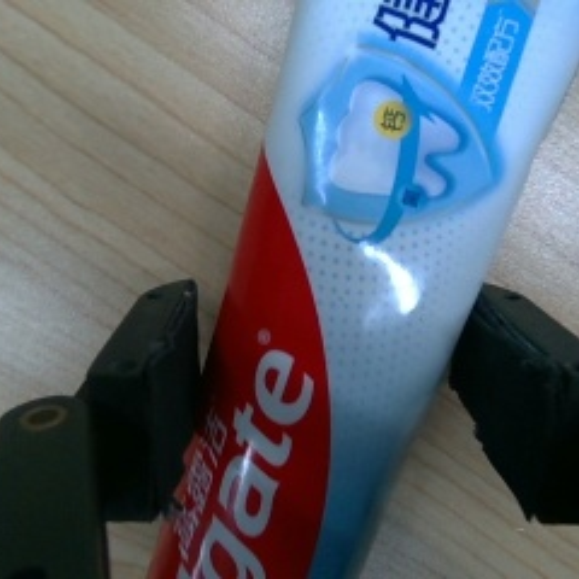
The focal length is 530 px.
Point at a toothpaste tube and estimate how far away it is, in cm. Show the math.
Position in the image: (423, 85)
Endpoints: (243, 228), (461, 324)
Size in the image = sqrt((461 - 243)^2 + (324 - 228)^2) = 238 px
Physical size ≈ 3.4 cm
Distance = focal length * physical size / size in the image = 530 * 3.4 / 238 = 7.6 cm
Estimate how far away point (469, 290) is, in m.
0.075
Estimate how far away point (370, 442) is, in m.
0.073
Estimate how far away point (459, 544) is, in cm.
12.0
